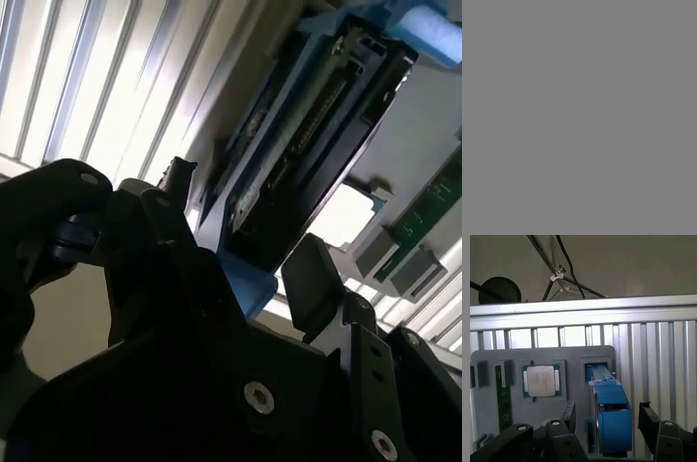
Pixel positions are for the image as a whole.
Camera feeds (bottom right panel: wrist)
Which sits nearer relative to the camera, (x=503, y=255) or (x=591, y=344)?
(x=591, y=344)

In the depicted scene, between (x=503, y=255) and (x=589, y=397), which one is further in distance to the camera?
(x=503, y=255)

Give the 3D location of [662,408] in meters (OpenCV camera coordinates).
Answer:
(0.116, 0.089, 0.268)

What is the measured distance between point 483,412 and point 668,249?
120.9 cm

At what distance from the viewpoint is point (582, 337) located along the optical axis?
270mm

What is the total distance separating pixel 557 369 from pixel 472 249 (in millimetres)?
1195

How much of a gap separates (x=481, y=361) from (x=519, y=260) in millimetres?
1007

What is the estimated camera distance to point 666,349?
10.53 inches

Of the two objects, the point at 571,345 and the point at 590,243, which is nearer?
the point at 571,345

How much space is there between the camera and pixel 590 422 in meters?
0.262

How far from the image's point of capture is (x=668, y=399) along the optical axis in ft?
0.878

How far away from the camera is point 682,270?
41.61 inches

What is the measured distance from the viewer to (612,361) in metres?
0.261

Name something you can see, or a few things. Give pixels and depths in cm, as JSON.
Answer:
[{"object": "green memory stick", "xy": [503, 401], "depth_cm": 25.4}, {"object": "square silver chip", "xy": [541, 380], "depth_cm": 25.3}]

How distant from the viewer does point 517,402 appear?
0.875 feet

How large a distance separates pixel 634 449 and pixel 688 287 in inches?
42.27

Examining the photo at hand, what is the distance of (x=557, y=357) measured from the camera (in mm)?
263

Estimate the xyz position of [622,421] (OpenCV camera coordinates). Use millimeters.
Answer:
(24, 45, 114)
